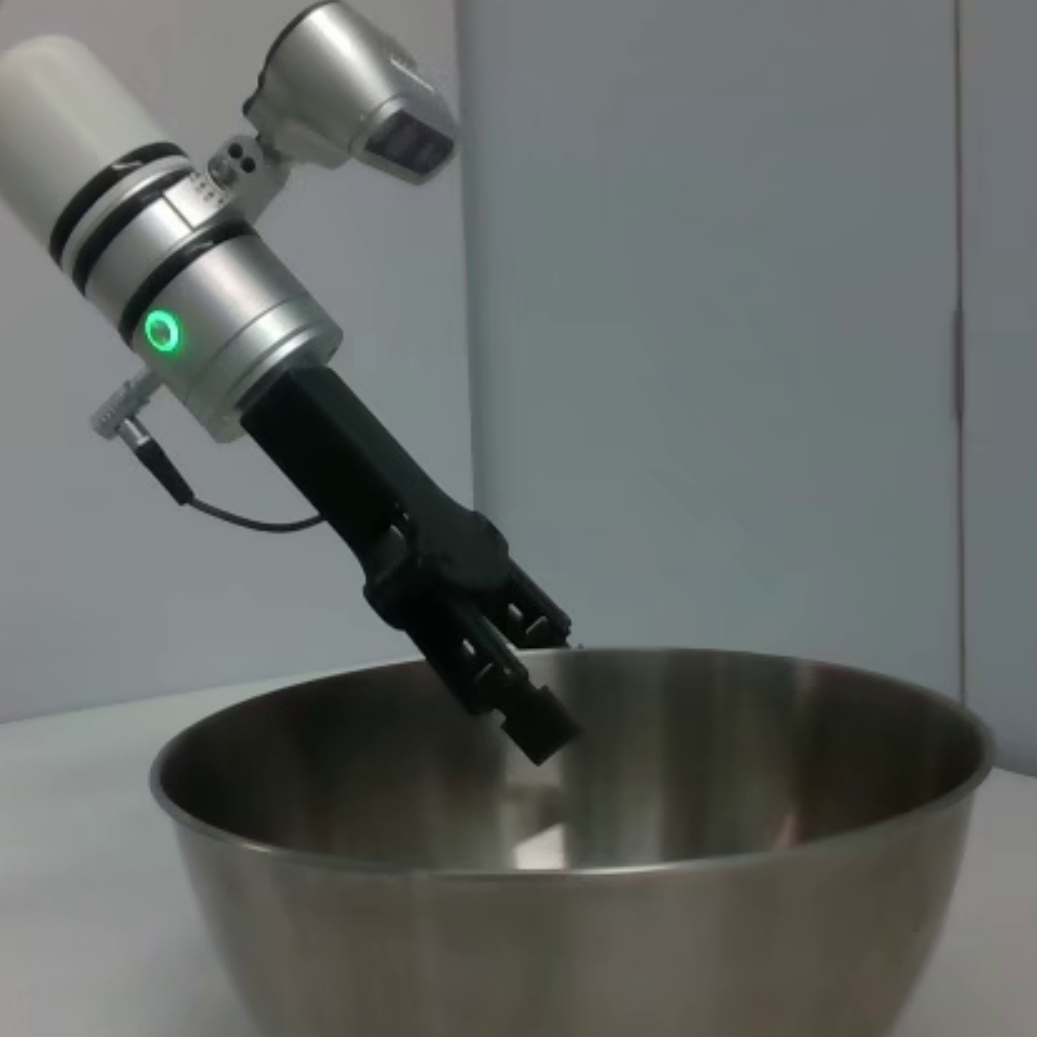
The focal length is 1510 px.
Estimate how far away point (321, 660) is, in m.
0.94
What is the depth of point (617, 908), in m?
0.29
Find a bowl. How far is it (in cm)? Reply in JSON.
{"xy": [650, 945], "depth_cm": 29.6}
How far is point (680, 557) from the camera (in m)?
0.79
